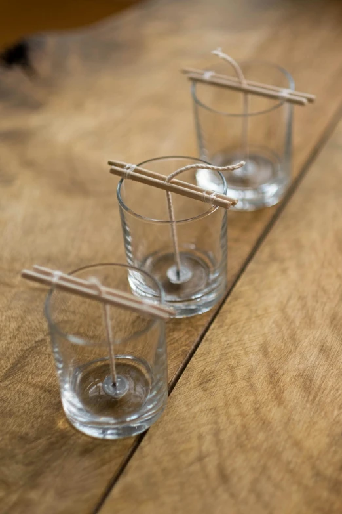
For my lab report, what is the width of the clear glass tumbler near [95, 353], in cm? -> 7.1 centimeters.
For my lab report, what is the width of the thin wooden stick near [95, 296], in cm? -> 0.4 centimeters.
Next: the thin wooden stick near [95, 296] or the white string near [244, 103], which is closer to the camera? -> The thin wooden stick.
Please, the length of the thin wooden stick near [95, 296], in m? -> 0.092 meters.
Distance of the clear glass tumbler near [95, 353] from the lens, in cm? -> 62.7 centimeters.
